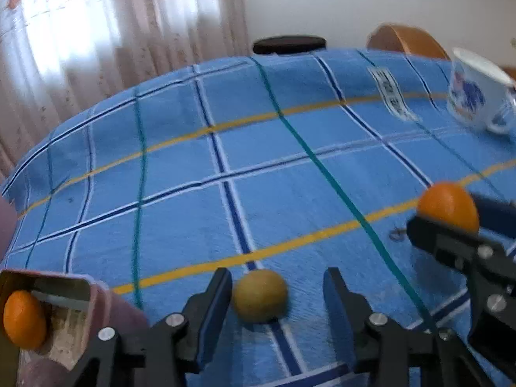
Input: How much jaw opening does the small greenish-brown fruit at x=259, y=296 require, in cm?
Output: about 2.7 cm
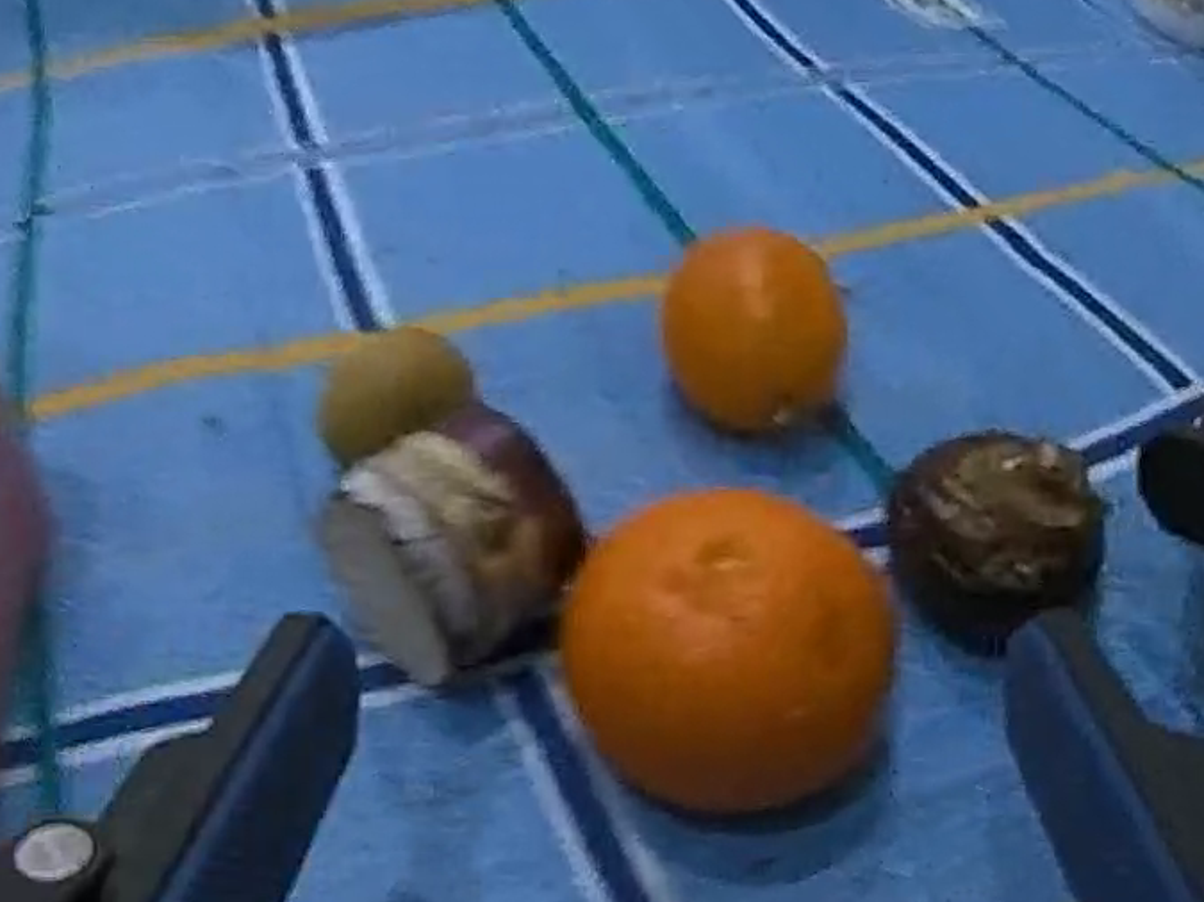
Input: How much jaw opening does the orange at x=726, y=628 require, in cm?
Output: about 4.5 cm
